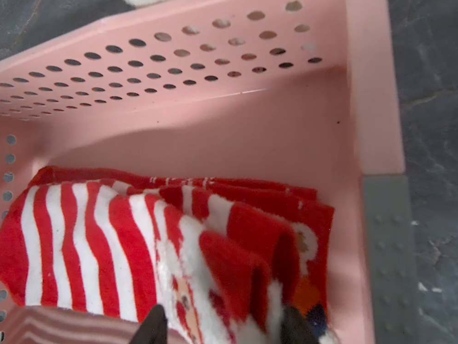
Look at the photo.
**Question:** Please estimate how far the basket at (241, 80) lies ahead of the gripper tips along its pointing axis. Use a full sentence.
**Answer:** Counting only the direction the gripper points, the basket at (241, 80) is ahead of the jaw tips by 111 mm.

